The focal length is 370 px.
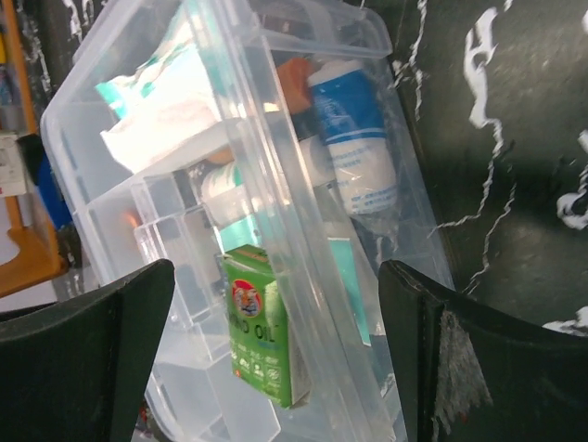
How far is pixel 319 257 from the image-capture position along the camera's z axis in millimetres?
131

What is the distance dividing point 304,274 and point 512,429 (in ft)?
0.249

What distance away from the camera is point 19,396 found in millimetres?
64

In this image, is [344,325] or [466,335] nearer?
[466,335]

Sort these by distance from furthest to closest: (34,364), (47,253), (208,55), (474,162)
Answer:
(47,253)
(474,162)
(208,55)
(34,364)

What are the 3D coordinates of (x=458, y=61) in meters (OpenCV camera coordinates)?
(0.082, -0.079, 0.180)

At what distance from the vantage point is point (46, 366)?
7.0 cm

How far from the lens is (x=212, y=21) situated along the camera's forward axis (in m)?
0.120

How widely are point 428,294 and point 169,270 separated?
0.096 m

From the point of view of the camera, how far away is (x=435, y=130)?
0.196 meters

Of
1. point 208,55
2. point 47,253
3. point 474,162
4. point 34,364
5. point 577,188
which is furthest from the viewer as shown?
point 47,253

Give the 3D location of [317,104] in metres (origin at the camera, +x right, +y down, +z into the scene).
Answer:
(0.011, -0.055, 0.172)

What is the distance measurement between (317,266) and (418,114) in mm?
118

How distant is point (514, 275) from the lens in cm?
19.2

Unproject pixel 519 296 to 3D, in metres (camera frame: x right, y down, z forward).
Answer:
(0.121, 0.041, 0.193)

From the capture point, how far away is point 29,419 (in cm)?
6.7

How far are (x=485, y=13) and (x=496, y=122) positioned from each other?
0.050 m

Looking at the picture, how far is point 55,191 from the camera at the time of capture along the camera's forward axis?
0.509 metres

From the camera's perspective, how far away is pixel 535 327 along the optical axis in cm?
7.5

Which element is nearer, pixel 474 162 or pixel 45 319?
pixel 45 319

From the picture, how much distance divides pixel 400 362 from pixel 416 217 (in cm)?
10.3

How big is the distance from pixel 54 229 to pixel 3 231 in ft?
0.716
